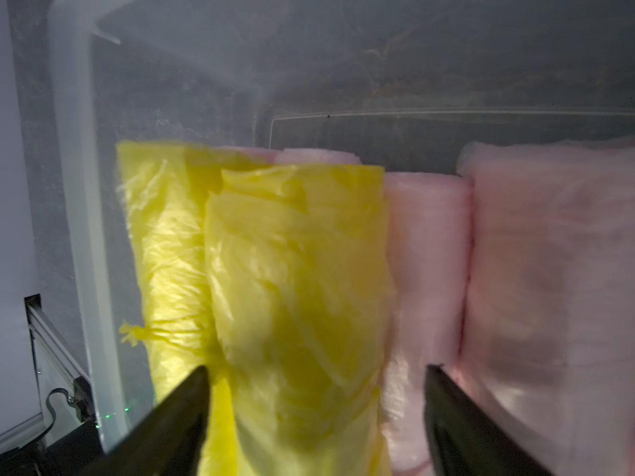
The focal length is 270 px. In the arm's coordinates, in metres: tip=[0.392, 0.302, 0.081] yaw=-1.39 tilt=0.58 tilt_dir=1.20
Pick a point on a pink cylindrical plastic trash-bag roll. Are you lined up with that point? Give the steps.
Pink cylindrical plastic trash-bag roll: pixel (583, 220)
Spot straight below the gripper: (315, 384)
Offset right in the picture ≈ 0.067 m
Offset up in the picture ≈ 0.058 m
Picture right, in the arm's axes = (cos(yaw), sin(yaw)) = (cos(-1.39), sin(-1.39)) = (0.180, -0.984)
Picture up, in the arm's axes = (-sin(yaw), cos(yaw)) = (0.984, 0.180)
Move = offset right × picture right + offset up × picture up = 0.067 × (0.180, -0.984) + 0.058 × (0.984, 0.180) = (0.069, -0.055) m
Goal = tip + move = (0.392, 0.302) + (0.069, -0.055) = (0.461, 0.247) m
Distance to move = √(0.069² + (-0.055)²) = 0.088 m
Lined up (within 0.02 m)? 0.088 ≥ 0.02, so no
